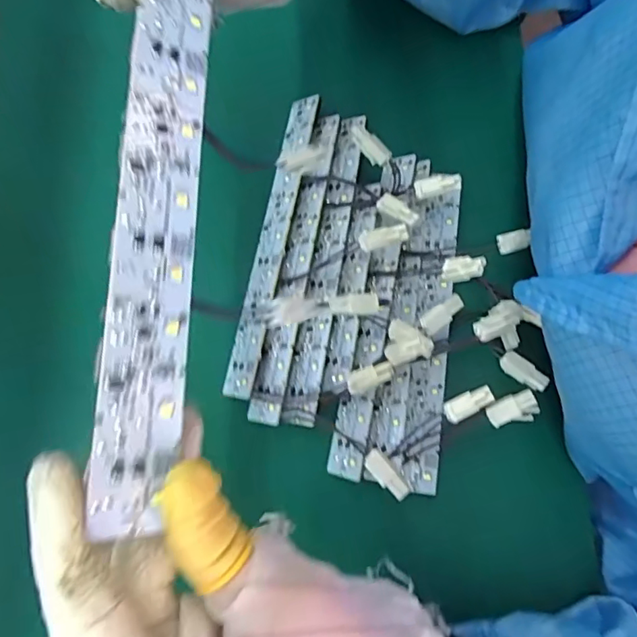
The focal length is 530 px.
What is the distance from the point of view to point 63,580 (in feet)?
0.428

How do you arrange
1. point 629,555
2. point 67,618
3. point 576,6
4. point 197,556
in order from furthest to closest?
point 576,6, point 629,555, point 197,556, point 67,618

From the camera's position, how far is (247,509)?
1.096 feet

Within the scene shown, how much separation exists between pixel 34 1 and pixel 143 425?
13.13 inches

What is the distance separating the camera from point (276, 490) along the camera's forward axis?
0.339 m

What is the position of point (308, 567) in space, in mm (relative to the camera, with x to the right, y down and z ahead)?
(-3, 72, 159)

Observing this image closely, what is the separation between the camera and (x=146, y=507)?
0.150 metres

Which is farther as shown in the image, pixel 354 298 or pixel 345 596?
pixel 354 298

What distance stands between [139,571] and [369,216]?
229 millimetres

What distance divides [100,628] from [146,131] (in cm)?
13.4

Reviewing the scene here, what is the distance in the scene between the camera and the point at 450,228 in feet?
1.074

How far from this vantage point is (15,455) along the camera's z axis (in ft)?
1.122

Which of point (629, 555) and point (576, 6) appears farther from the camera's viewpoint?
point (576, 6)

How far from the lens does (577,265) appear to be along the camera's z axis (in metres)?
0.223

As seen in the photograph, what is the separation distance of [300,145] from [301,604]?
26.2cm

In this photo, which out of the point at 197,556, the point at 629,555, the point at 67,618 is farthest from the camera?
the point at 629,555

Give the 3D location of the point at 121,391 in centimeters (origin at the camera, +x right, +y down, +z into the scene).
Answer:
(-5.4, 2.0, 15.0)

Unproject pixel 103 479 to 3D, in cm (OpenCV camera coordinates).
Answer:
(-5.6, 4.2, 14.4)

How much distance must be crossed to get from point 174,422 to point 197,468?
15 millimetres

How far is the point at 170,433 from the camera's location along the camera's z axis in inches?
6.13

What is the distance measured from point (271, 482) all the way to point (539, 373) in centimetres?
17.5

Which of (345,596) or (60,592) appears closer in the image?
(60,592)

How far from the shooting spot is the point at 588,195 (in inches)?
8.32
